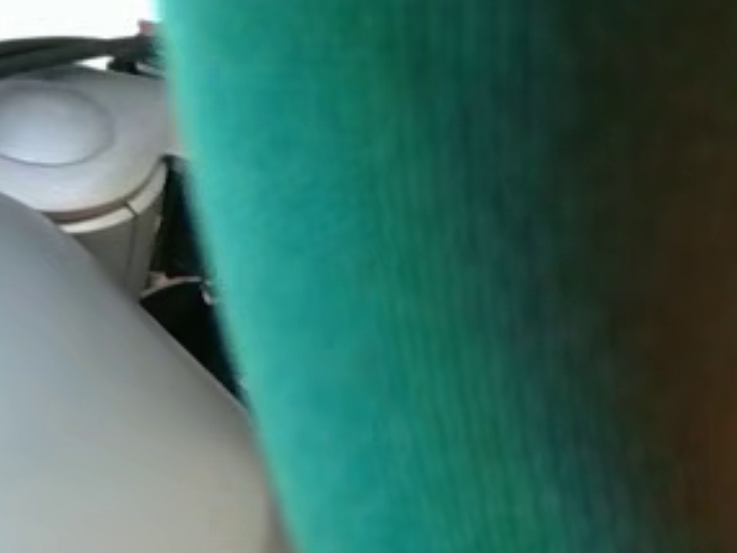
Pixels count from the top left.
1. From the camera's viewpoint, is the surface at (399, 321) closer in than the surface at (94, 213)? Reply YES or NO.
YES
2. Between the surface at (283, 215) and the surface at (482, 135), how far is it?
Straight line: 1.0 cm.
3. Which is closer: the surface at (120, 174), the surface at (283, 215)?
The surface at (283, 215), by the look of it.
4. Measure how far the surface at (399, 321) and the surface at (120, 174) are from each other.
Roughly 23.8 cm.
